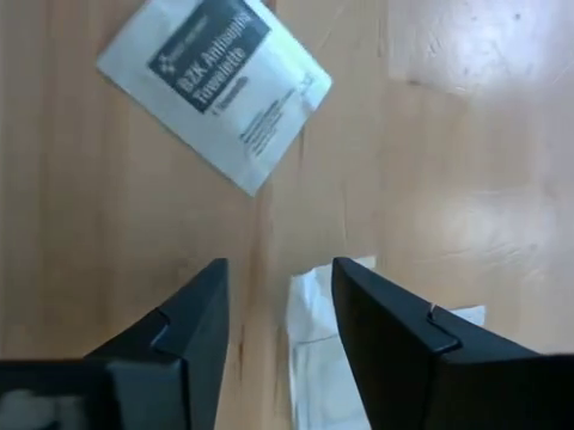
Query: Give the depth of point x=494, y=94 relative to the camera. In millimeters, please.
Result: 172 millimeters.
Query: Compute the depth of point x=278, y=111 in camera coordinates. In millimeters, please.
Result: 121 millimeters.
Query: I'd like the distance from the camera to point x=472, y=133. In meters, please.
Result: 0.165 meters.
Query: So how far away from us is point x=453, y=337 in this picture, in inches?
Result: 2.6 inches.
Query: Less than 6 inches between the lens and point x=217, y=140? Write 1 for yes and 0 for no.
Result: 1
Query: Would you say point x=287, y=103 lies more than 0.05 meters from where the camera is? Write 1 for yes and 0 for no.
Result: 1
